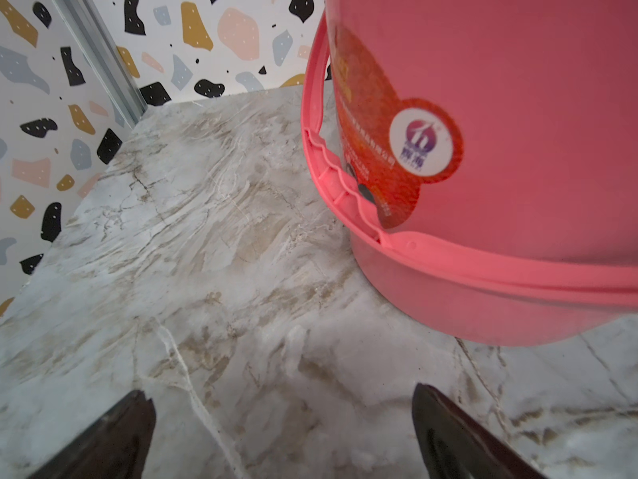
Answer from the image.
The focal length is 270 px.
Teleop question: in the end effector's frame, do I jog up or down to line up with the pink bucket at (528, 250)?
up
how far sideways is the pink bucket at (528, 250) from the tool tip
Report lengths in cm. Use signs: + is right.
7.4
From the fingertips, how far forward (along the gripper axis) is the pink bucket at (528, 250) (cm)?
1.0
